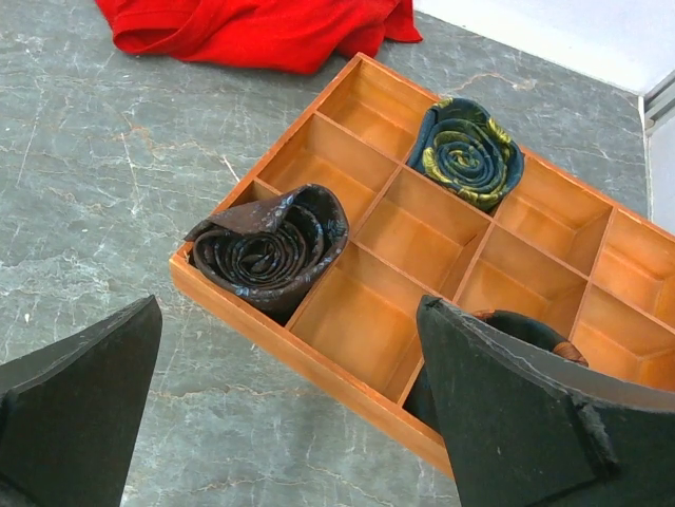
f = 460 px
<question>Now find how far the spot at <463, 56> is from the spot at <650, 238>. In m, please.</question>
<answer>0.265</answer>
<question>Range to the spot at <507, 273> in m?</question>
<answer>0.387</answer>
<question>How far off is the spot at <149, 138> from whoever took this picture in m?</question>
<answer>0.378</answer>
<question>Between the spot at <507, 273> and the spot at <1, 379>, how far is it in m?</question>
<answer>0.369</answer>
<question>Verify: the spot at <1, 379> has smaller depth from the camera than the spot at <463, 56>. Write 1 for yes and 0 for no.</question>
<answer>1</answer>
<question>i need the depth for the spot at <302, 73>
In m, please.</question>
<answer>0.419</answer>
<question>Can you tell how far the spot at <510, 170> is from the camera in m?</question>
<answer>0.382</answer>
